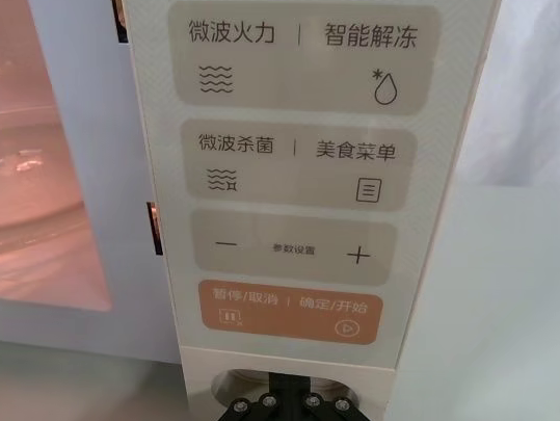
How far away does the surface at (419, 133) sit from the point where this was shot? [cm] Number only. 9.8
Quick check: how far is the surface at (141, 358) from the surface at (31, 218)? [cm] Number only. 11.3
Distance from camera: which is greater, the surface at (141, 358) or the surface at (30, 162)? surface at (30, 162)
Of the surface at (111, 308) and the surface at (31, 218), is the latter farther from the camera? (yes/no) yes
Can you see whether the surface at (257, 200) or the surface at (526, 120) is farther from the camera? surface at (526, 120)
